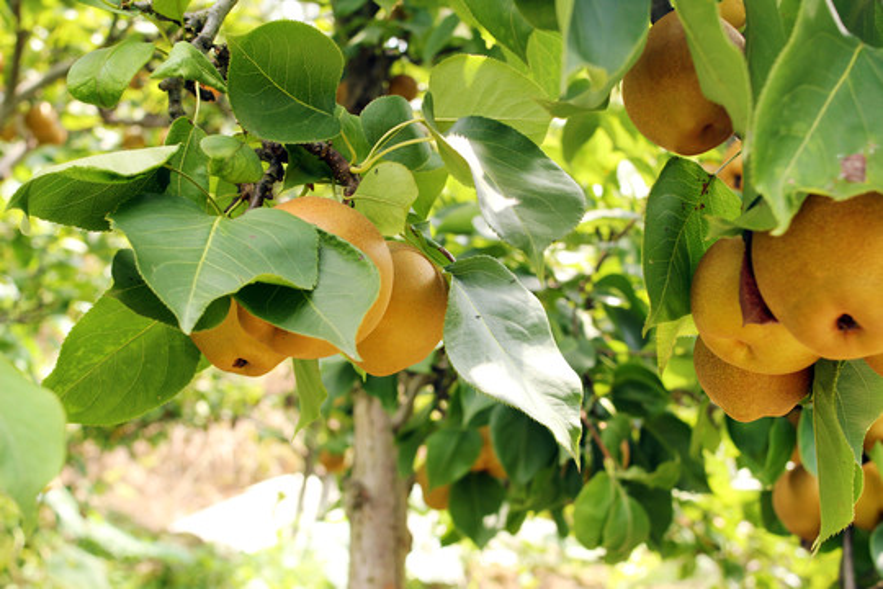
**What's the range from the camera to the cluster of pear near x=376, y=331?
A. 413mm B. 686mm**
B. 686mm

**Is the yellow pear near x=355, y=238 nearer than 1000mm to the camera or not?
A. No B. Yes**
B. Yes

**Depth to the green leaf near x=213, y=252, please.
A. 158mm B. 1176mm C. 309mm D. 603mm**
D. 603mm

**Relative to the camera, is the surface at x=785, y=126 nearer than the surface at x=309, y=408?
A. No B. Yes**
B. Yes

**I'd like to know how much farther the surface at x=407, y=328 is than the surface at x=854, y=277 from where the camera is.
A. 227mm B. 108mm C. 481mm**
B. 108mm

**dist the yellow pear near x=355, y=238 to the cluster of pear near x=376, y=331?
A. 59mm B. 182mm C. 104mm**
A. 59mm

